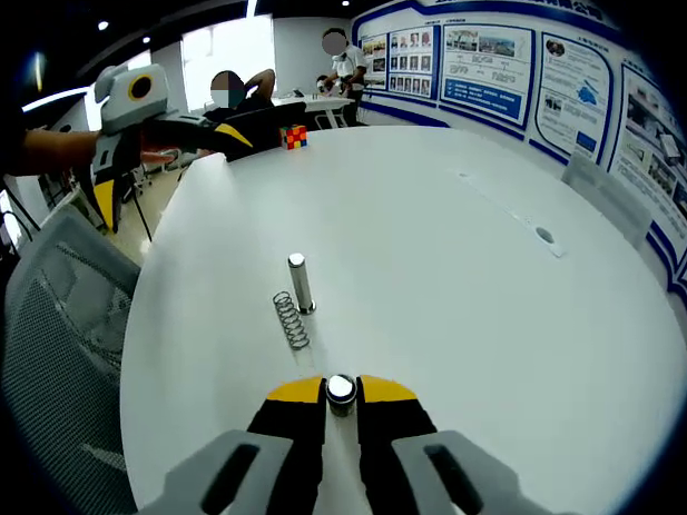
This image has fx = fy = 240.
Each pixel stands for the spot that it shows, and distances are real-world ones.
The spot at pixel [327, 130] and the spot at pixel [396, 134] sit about 22.7 centimetres from each other.
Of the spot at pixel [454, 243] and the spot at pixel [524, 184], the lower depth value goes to the spot at pixel [454, 243].
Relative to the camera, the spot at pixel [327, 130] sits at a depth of 70.5 centimetres.
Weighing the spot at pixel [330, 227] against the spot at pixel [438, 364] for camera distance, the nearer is the spot at pixel [438, 364].
